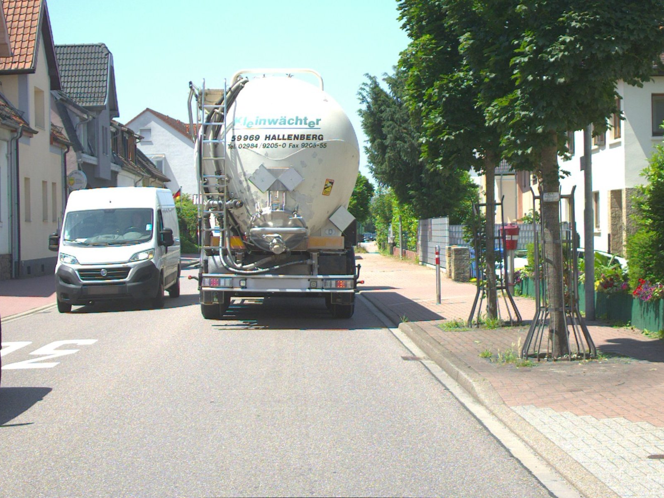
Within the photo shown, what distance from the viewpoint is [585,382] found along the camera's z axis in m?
12.7

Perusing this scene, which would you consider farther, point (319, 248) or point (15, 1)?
point (15, 1)

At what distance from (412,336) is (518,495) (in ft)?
38.5

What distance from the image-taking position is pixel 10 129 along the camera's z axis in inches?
1578

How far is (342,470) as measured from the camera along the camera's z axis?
8.87 m

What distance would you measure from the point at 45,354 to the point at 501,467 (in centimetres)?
965

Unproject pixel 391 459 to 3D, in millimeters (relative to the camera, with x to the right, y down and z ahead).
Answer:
(386, 1358, 9237)

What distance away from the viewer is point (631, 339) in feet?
55.3

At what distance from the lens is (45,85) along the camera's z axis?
147 feet

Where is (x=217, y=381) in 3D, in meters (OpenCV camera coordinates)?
(-1.12, 1.29, 13.90)

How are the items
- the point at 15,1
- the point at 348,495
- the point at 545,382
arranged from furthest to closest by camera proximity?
the point at 15,1 > the point at 545,382 > the point at 348,495

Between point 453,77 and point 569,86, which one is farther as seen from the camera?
point 453,77

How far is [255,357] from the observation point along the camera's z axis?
16574 millimetres

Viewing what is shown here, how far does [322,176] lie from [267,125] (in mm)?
1092

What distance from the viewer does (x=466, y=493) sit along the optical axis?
8.12 m

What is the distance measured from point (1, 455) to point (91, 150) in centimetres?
4605

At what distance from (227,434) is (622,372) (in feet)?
15.1

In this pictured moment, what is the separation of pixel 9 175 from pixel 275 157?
21710 millimetres

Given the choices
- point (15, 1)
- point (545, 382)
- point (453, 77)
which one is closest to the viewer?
point (545, 382)

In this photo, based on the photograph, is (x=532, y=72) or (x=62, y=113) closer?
(x=532, y=72)

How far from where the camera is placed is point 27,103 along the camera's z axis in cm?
4415

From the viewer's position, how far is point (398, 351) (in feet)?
57.0

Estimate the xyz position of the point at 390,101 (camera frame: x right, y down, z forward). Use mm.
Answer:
(2165, -5452, 52928)
